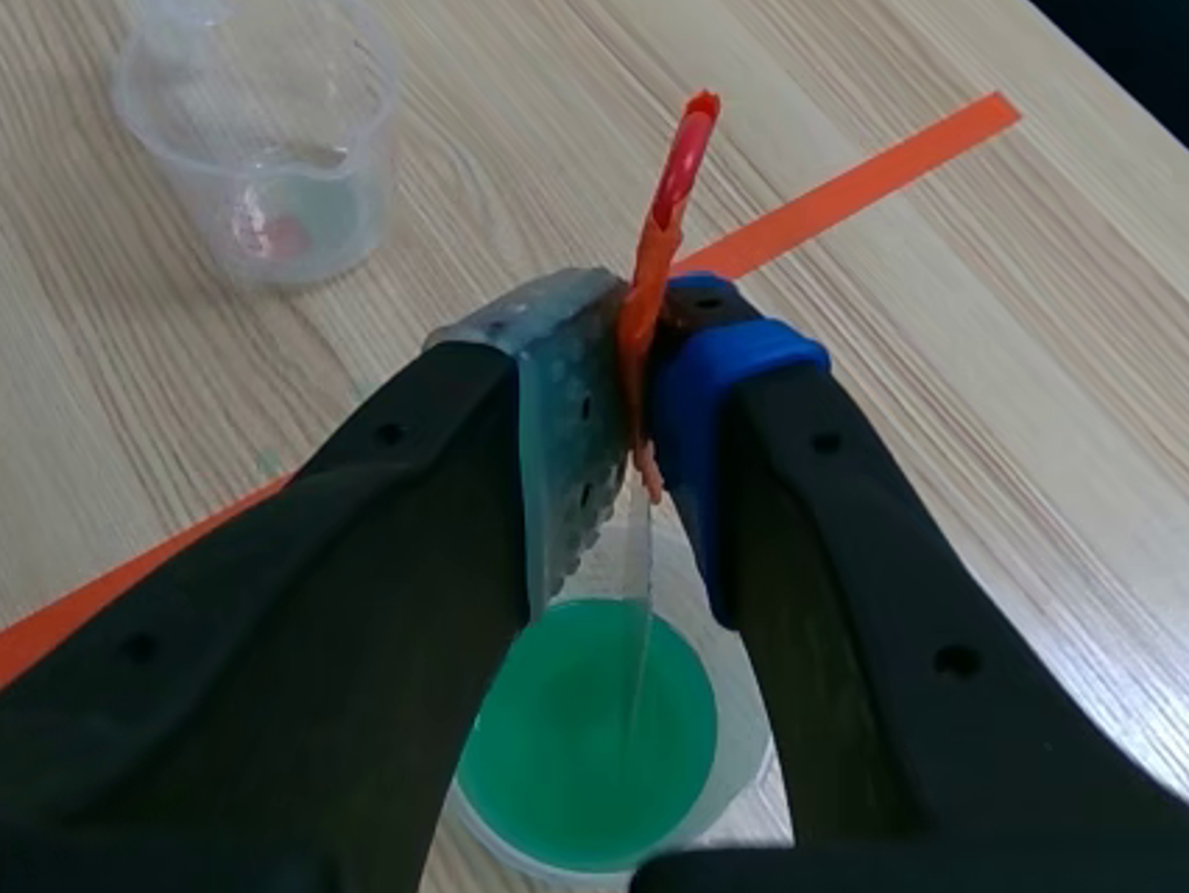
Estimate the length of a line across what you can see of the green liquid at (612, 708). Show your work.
Physical span ~ 8.0 cm
Edges: (529, 855), (663, 620)
Span in pixels = sqrt((663 - 529)**2 + (855 - 620)**2) = 271 px
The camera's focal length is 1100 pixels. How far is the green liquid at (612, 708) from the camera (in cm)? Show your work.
Distance from the camera = focal length * physical span / span in pixels = 1100 * 8.0 / 271 = 32.5 cm
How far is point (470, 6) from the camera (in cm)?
51.6
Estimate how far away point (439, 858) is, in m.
0.34
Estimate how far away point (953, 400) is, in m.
0.45
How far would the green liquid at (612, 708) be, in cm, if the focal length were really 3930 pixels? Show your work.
Distance from the camera = focal length * physical span / span in pixels = 3930 * 8.0 / 271 = 116.0 cm
